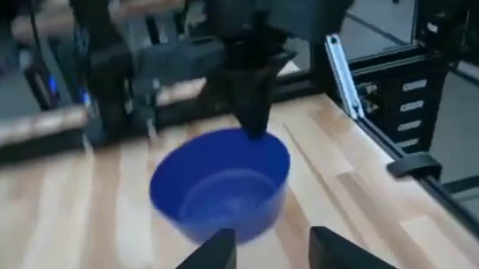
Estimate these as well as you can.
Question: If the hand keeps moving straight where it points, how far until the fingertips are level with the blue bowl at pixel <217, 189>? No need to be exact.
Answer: 24 centimeters

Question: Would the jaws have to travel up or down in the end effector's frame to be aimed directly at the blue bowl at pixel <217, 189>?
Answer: down

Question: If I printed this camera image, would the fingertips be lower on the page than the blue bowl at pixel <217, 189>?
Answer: yes

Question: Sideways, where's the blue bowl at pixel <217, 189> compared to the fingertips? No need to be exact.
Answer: 3 centimeters to the left

